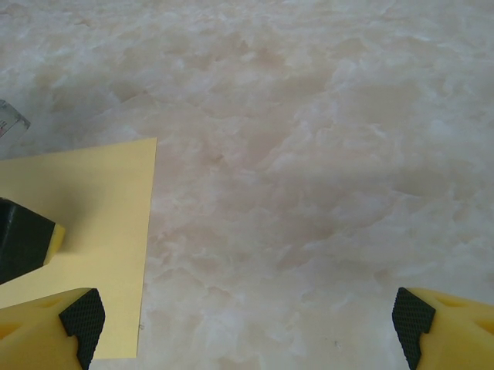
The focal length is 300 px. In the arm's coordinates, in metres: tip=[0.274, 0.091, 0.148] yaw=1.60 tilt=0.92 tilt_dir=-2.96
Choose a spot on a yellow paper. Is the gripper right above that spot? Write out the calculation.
Yellow paper: at (93, 190)
Going straight down, the gripper lands at: (286, 321)
Offset right in the image ≈ -0.179 m
Offset up in the image ≈ 0.120 m
Image right, in the arm's axes = (cos(yaw), sin(yaw)) = (cos(1.60), sin(1.60)) = (-0.029, 1.000)
Image up, in the arm's axes = (-sin(yaw), cos(yaw)) = (-1.000, -0.029)
Move = offset right × image right + offset up × image up = -0.179 × (-0.029, 1.000) + 0.120 × (-1.000, -0.029) = (-0.115, -0.182) m
Target = tip + move = (0.274, 0.091) + (-0.115, -0.182) = (0.159, -0.091) m
Distance to move = √((-0.115)² + (-0.182)²) = 0.215 m
Lined up (within 0.02 m)? 0.215 ≥ 0.02, so no
